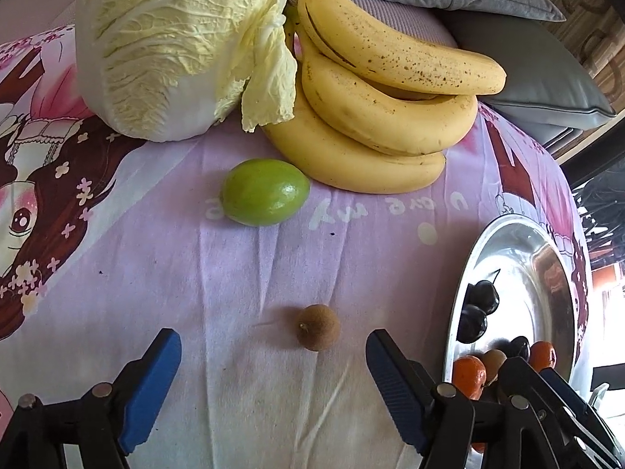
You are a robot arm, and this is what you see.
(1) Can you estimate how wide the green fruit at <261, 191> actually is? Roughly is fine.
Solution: 5 cm
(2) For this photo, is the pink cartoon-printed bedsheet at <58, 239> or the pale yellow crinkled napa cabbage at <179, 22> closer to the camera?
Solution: the pale yellow crinkled napa cabbage
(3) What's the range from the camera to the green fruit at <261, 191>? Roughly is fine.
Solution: 15 cm
